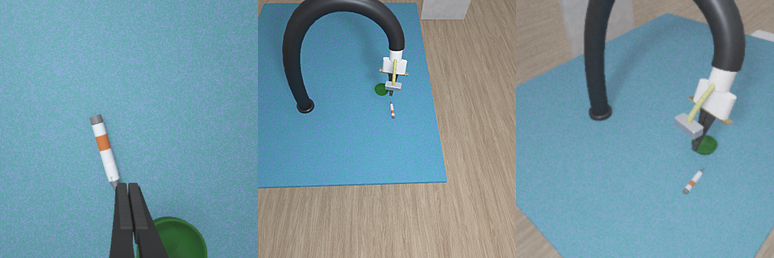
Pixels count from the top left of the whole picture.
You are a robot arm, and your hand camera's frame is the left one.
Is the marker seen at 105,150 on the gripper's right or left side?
left
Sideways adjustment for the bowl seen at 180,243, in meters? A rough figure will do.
0.09m right
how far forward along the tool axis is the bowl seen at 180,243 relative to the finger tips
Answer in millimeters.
83mm
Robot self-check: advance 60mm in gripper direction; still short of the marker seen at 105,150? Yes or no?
yes
